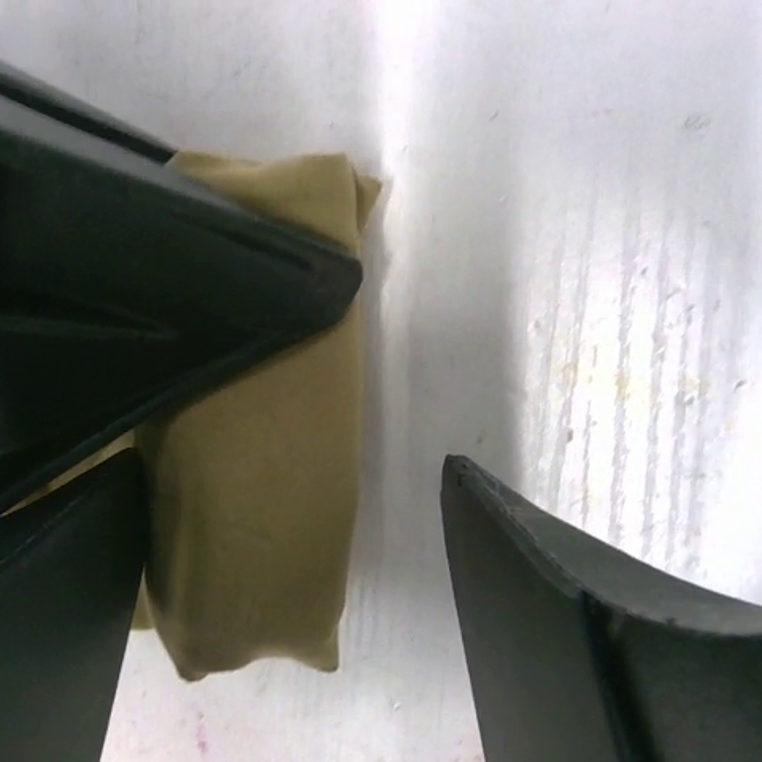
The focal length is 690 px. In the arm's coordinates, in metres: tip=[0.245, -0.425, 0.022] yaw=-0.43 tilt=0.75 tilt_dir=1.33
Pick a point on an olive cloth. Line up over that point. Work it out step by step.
Olive cloth: pixel (254, 453)
Spot straight below the gripper: (294, 467)
Offset right in the picture ≈ -0.003 m
Offset up in the picture ≈ 0.009 m
Picture right, in the arm's axes = (cos(yaw), sin(yaw)) = (cos(-0.43), sin(-0.43)) = (0.909, -0.417)
Picture up, in the arm's axes = (-sin(yaw), cos(yaw)) = (0.417, 0.909)
Move = offset right · picture right + offset up · picture up = -0.003 · (0.909, -0.417) + 0.009 · (0.417, 0.909) = (0.001, 0.009) m
New position = tip + move = (0.245, -0.425) + (0.001, 0.009) = (0.246, -0.416) m
Distance to move = √(0.001² + 0.009²) = 0.009 m
Lined up already (within 0.02 m)? 0.009 < 0.02, so yes
